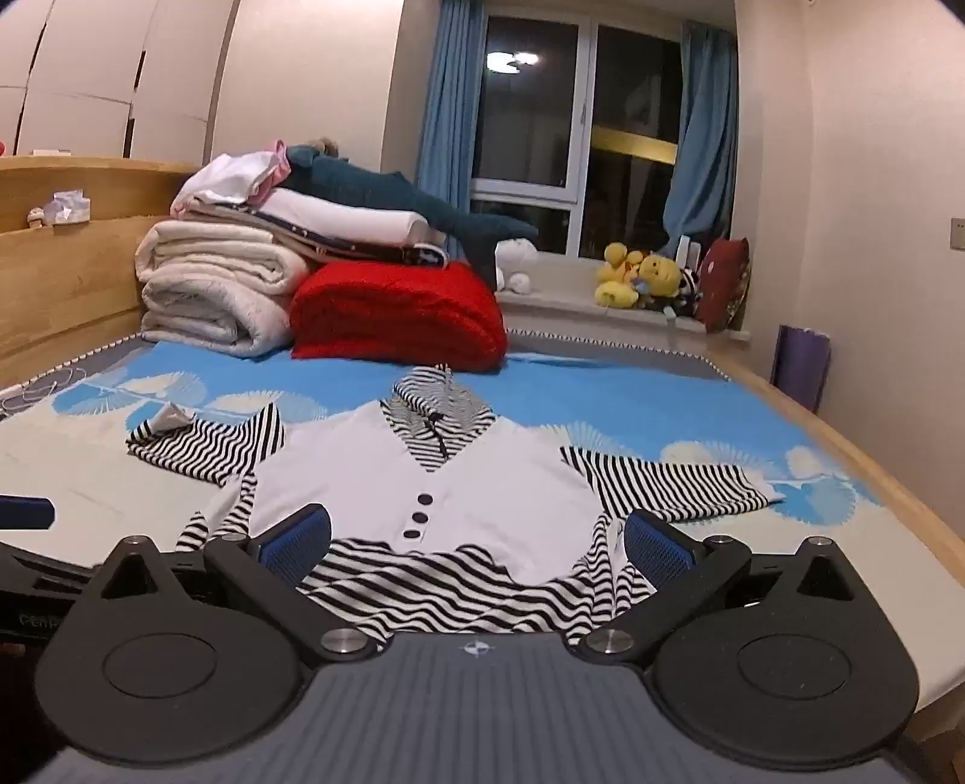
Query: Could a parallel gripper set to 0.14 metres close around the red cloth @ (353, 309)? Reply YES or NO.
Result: NO.
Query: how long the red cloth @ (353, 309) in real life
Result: 0.552 metres.
